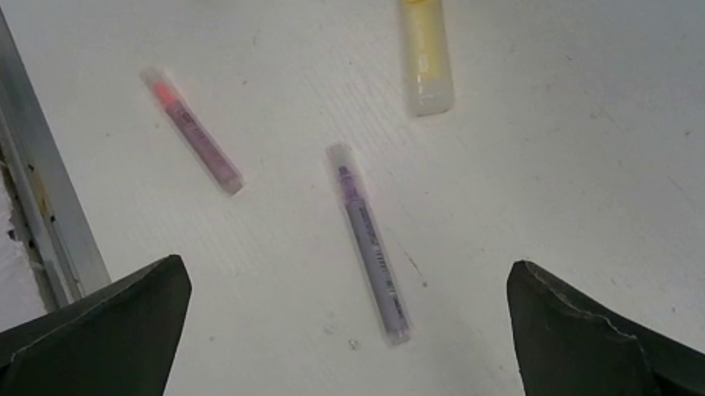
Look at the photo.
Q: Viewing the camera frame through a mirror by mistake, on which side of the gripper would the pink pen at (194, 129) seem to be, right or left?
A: right
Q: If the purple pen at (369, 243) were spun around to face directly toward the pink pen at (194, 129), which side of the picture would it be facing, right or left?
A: left
